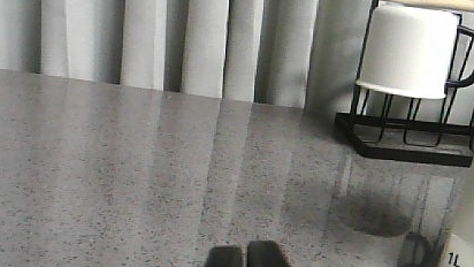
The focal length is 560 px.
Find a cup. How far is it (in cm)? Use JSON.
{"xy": [408, 47], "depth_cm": 58.1}
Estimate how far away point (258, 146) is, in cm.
60.8
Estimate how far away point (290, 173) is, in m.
0.549
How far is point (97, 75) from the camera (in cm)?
78.3
